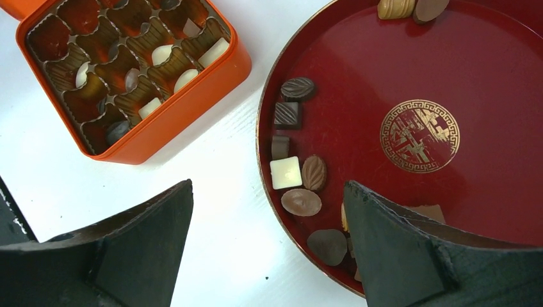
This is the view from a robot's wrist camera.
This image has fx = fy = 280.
Operator: Gust hitting the orange box @ x=187, y=102 on its outward-facing side: would it move right or left in the photo?
Robot: right
Operator: Pulling the orange box @ x=187, y=102 to centre it in the picture: is the leading edge its left or right side?
Robot: right
